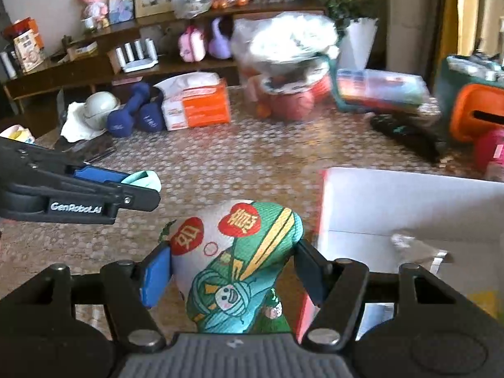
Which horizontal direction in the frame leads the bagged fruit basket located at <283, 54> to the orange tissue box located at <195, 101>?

left

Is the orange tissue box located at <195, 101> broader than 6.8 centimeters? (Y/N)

Y

